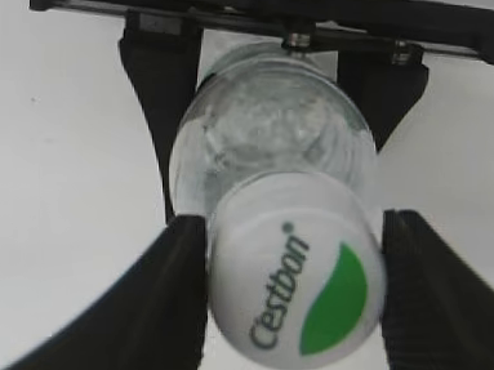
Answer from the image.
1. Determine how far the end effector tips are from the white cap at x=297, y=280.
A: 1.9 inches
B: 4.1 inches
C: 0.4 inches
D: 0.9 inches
D
